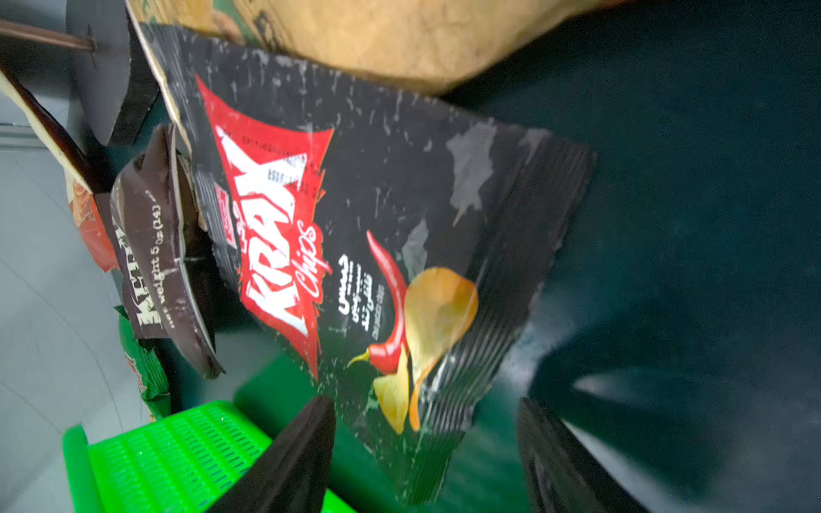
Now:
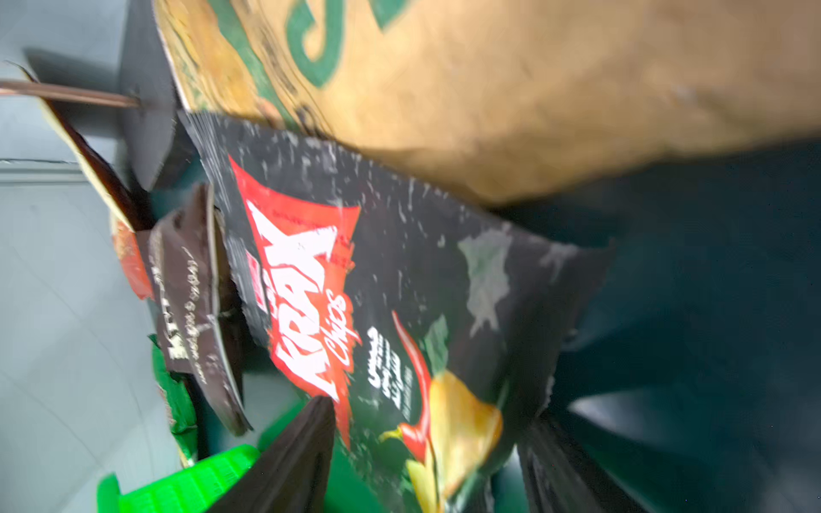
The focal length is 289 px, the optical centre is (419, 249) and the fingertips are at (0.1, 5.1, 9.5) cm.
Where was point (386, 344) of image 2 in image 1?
[357, 269]
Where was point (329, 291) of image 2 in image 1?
[300, 222]
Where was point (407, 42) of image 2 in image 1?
out of view
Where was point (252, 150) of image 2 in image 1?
[221, 68]
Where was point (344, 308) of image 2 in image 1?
[314, 238]
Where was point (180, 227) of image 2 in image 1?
[142, 169]
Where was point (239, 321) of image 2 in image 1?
[208, 269]
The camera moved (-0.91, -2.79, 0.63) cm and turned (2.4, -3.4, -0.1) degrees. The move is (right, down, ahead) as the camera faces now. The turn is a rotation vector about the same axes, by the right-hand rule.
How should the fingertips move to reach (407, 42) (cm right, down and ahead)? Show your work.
In image 1: out of view, so can't triangulate
Depth by eye: about 7.5 cm
Right of the camera: about -0.3 cm
Down from the camera: about -5.1 cm
Offset = (right, down, depth) - fingertips = (-0.3, -5.1, 7.5) - (0.1, 5.1, 9.5) = (-0.4, -10.2, -2.0) cm
Between the fingers? no
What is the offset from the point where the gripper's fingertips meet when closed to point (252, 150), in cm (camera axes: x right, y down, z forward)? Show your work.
In image 1: (221, 68)
Lens distortion: small
With the camera's turn undone = (221, 68) rotated by (-2.4, 3.4, 0.1) degrees = (250, 90)
Disparity in y = 90 - 150 = -60 px
Pixels from centre = 90 - 249 = -159 px
Depth = (focal length * move down - pixels from centre * move ahead) / disparity = (289 * (-2.79) - (-159) * 0.63) / (-60) = (-806.31 - (-100.17)) / (-60) = -706.14 / (-60) = 11.8 cm
Right of the camera: about -6.9 cm
Down from the camera: about -3.8 cm
Offset = (right, down, depth) - fingertips = (-6.9, -3.8, 11.8) - (0.1, 5.1, 9.5) = (-7.0, -8.9, 2.3) cm
Between the fingers? no
